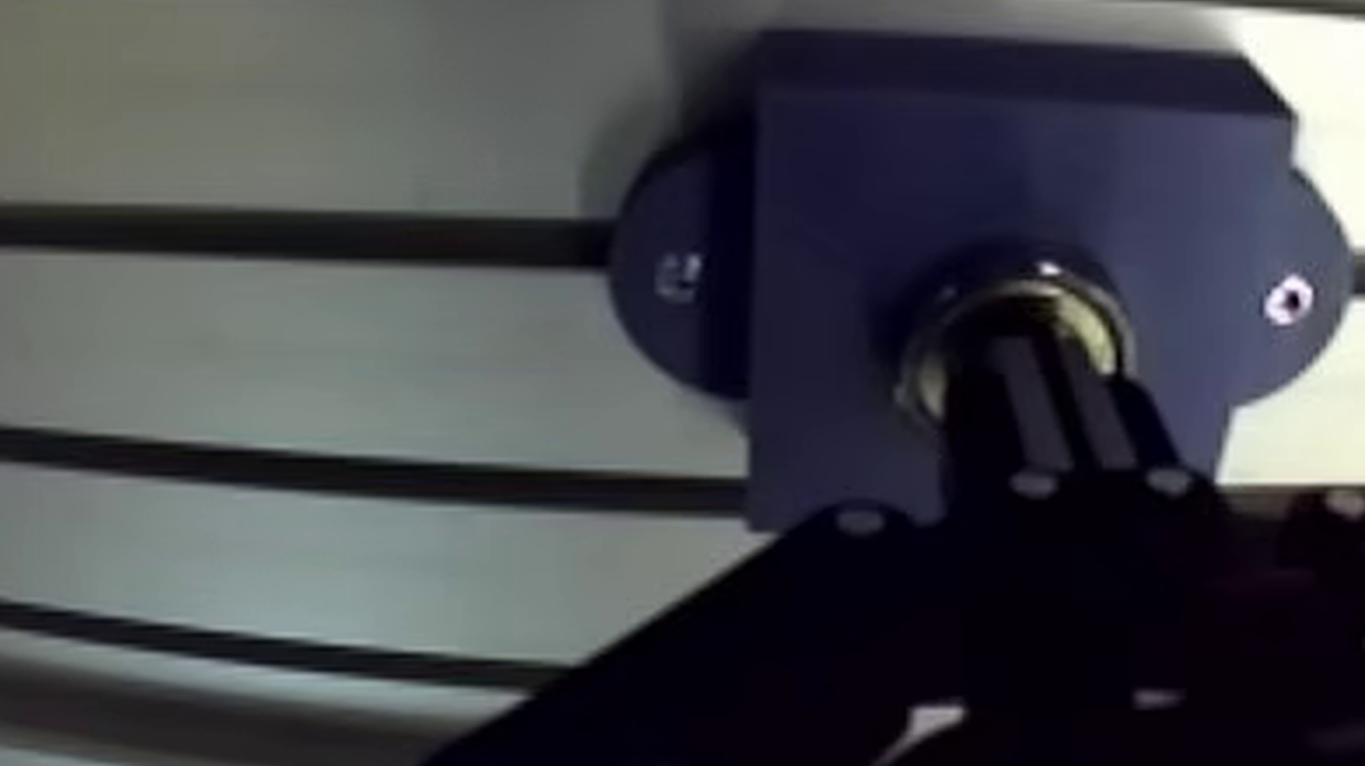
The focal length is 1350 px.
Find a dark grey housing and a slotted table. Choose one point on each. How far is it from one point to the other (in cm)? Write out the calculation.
Dark grey housing: at (831, 187), depth ≈ 18.1 cm
Slotted table: at (201, 82), depth ≈ 19.9 cm
Offset across the image ≈ 10.2 cm
Depth offset = 19.9 - 18.1 = 1.8 cm
Distance = √(offset across the image² + depth offset²) = √(10.2² + 1.8²) = 10.4 cm
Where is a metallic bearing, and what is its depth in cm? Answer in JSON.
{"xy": [1023, 316], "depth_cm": 18.1}
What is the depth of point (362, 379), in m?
0.226
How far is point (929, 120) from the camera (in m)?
0.177
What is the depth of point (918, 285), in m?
0.187
